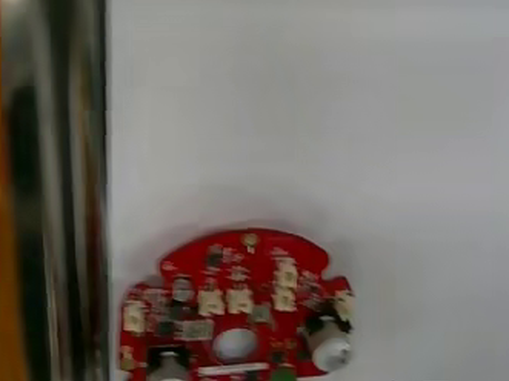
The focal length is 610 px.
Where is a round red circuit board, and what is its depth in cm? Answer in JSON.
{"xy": [225, 314], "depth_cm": 22.9}
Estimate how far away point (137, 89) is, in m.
0.214
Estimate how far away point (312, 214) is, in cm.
24.2
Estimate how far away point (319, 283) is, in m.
0.235
